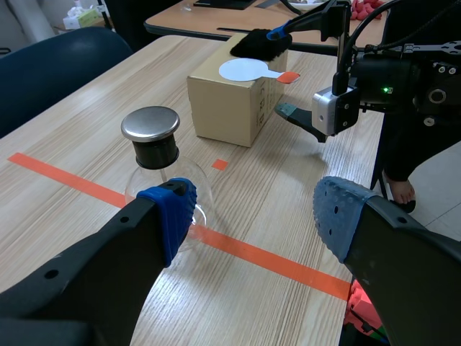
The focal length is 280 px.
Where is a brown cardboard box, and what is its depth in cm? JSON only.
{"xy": [231, 111], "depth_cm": 40.6}
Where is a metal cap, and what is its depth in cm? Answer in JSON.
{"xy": [149, 124], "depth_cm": 23.6}
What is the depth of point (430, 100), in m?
0.301
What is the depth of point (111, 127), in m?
0.498
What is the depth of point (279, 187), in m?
0.386
